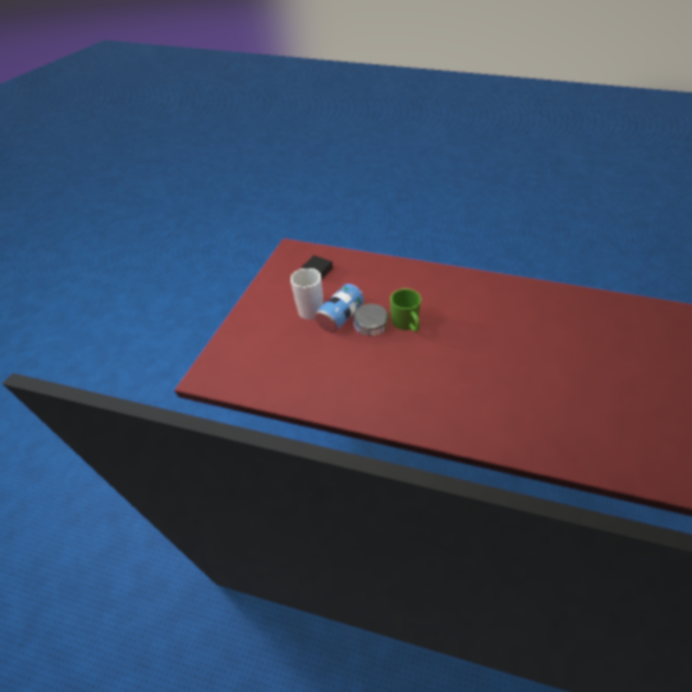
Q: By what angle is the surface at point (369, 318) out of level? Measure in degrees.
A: 1°.
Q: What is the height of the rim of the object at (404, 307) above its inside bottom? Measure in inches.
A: 3 inches.
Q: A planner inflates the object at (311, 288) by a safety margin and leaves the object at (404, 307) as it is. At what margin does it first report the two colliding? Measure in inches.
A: 7 inches.
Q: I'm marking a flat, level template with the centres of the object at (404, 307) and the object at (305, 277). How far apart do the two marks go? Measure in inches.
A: 9 inches.
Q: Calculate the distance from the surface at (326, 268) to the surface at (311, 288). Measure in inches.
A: 8 inches.
